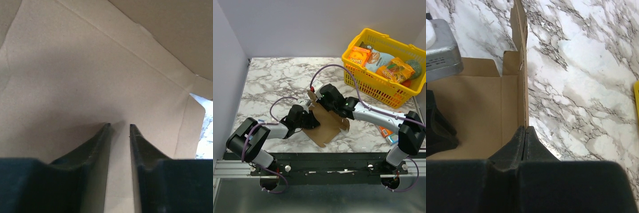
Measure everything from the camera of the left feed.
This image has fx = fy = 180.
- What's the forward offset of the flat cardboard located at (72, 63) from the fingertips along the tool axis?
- Roughly 2.9 centimeters ahead of the tips.
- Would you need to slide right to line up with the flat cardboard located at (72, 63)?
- No
